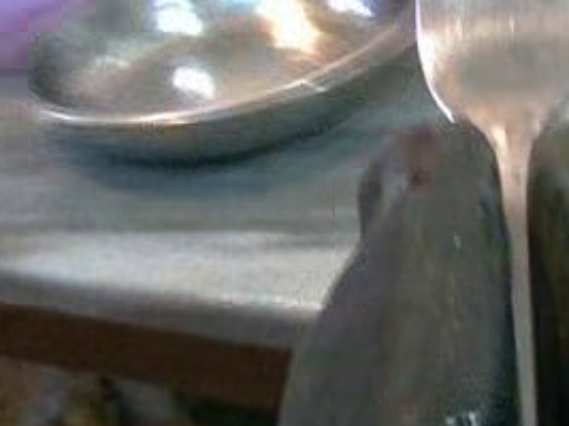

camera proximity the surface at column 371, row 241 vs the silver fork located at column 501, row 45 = the surface at column 371, row 241
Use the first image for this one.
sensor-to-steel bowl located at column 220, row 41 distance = 35.5 cm
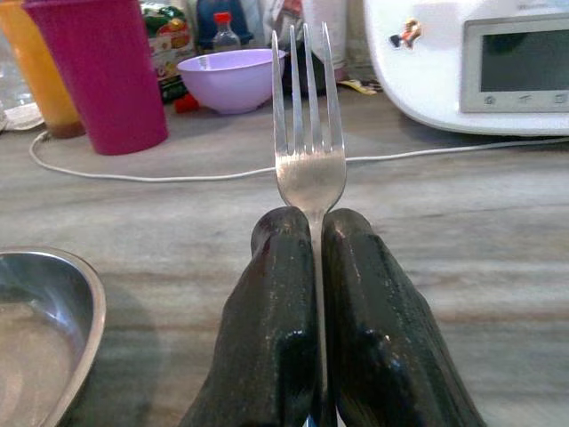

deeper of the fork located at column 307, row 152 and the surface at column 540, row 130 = the surface at column 540, row 130
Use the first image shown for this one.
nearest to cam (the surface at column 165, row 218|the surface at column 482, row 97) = the surface at column 482, row 97
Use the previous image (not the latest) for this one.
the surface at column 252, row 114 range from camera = 26.3 cm
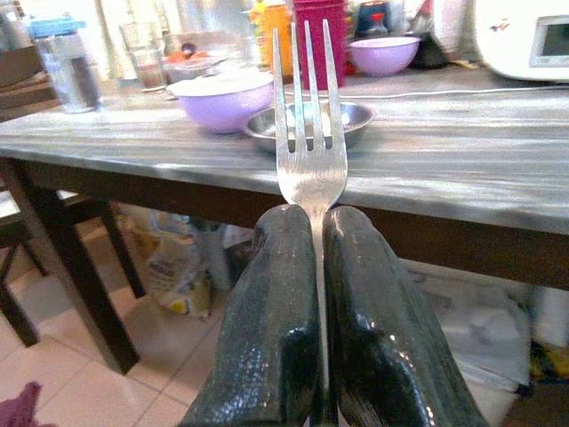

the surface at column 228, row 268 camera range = 117.2 cm
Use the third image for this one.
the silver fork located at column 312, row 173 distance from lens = 11.9 cm
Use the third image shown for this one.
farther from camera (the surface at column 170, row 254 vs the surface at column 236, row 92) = the surface at column 170, row 254
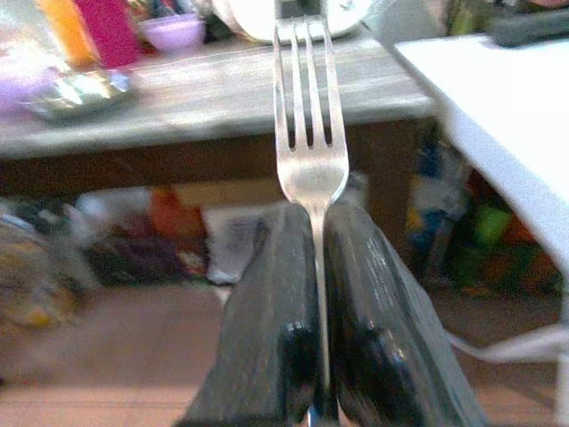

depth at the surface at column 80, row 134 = 42.9 cm
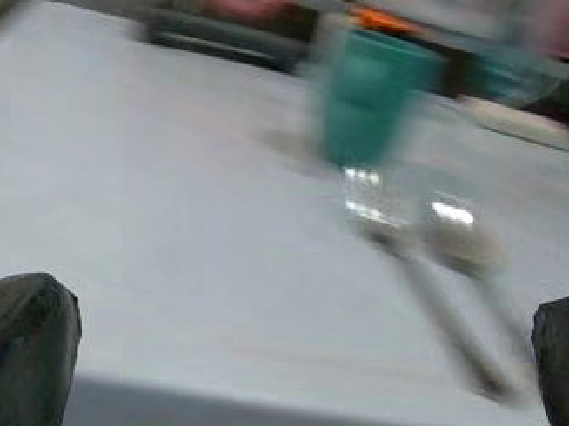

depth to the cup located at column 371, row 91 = 49.2 cm
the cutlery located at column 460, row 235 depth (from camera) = 42.2 cm
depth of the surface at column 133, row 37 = 80.7 cm
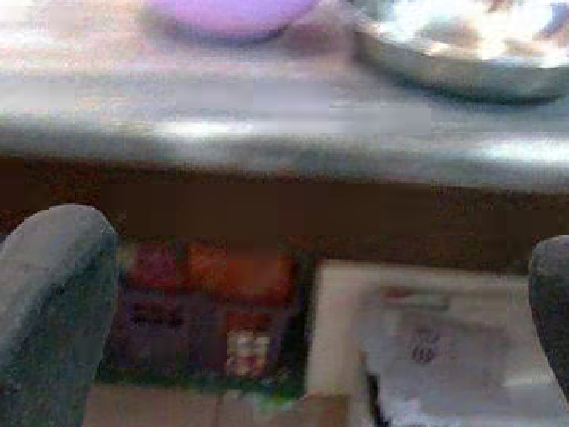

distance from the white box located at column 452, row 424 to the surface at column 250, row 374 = 38.1 cm
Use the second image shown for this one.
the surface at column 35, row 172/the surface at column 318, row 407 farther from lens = the surface at column 35, row 172
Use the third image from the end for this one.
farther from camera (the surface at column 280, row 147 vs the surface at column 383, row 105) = the surface at column 383, row 105
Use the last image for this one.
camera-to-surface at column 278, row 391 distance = 103.3 cm
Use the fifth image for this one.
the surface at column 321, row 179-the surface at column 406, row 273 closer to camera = the surface at column 406, row 273
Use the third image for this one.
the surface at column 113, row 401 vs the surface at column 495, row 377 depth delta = 29.5 cm
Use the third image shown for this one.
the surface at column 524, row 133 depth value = 39.4 cm
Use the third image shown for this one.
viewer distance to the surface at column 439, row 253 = 32.4 cm
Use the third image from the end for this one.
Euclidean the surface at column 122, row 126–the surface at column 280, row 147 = 37.5 cm
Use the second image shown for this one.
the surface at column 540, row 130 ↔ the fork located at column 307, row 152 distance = 22.9 cm
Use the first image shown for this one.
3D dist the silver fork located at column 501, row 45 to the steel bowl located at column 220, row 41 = 25.1 cm
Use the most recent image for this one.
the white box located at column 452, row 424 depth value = 73.9 cm
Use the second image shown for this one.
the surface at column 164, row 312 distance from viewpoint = 16.5 cm
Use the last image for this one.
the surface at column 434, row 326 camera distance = 83.4 cm
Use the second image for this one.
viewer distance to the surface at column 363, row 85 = 45.2 cm
